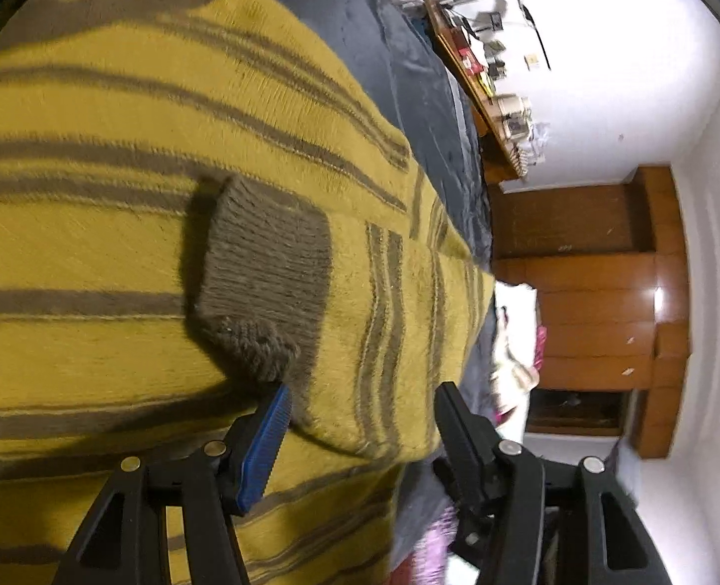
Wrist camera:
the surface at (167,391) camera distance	10 cm
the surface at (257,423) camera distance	9 cm
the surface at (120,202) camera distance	8 cm
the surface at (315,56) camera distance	16 cm
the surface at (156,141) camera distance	9 cm
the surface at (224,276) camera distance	11 cm
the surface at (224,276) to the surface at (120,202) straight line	5 cm
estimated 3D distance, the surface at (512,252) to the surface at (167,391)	388 cm
